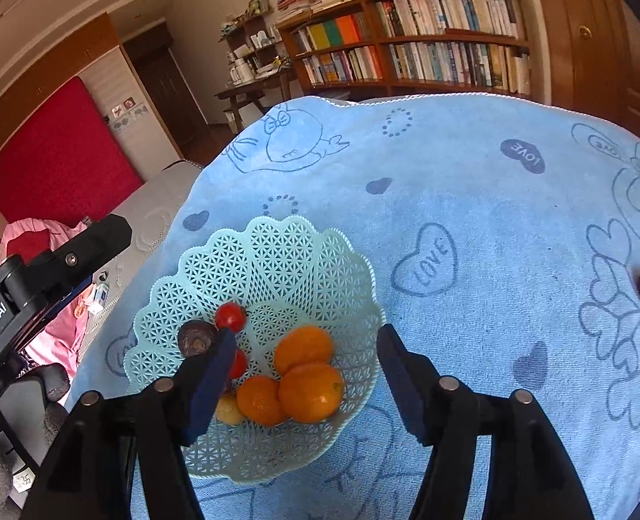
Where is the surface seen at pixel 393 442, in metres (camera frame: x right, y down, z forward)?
(0.049, 0.118, 0.145)

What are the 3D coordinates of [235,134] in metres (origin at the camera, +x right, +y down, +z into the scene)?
(-1.154, -1.732, 3.367)

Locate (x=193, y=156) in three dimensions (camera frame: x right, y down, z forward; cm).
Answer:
(-179.4, -149.7, 342.5)

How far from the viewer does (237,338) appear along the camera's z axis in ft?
0.76

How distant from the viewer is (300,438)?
14.3cm

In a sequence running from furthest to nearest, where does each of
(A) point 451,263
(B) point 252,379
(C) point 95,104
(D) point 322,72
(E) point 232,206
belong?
1. (C) point 95,104
2. (D) point 322,72
3. (E) point 232,206
4. (A) point 451,263
5. (B) point 252,379

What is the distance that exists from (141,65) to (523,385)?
592.8 cm

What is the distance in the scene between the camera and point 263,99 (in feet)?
9.01

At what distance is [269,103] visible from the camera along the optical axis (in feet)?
8.91

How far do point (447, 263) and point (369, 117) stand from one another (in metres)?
0.32

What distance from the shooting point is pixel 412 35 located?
0.94 meters

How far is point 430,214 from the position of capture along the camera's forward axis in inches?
10.14

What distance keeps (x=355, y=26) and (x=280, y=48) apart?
3.532 ft

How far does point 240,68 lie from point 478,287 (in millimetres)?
2658

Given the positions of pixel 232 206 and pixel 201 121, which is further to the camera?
pixel 201 121

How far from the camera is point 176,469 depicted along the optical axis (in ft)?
0.13

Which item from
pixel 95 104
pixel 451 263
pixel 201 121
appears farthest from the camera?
pixel 201 121

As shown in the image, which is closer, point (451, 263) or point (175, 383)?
point (175, 383)

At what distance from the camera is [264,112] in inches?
110.76

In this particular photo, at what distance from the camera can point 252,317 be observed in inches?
9.57

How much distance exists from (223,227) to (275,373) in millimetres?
181

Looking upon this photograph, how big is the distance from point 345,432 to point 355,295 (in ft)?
0.32

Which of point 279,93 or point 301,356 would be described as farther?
point 279,93
